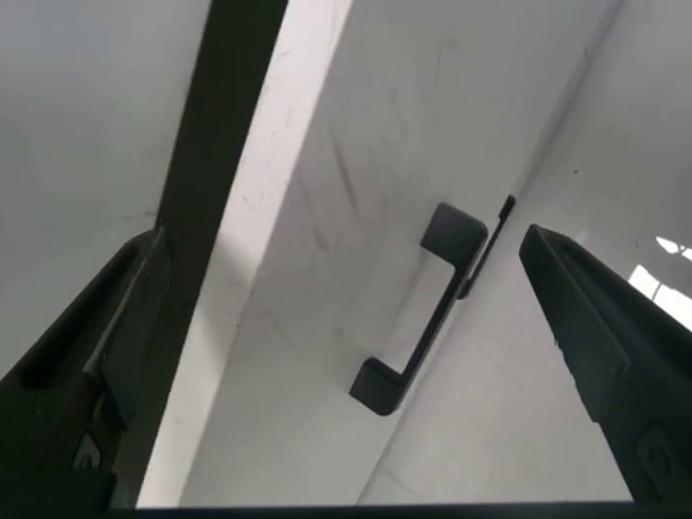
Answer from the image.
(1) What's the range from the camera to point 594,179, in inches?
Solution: 22.6 in.
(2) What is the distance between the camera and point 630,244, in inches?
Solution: 22.1 in.
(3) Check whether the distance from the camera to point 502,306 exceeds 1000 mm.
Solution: Nope.
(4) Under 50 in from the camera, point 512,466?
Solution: Yep.
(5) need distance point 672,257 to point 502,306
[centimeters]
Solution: 19.2 cm.
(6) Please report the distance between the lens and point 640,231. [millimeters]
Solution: 553 mm.
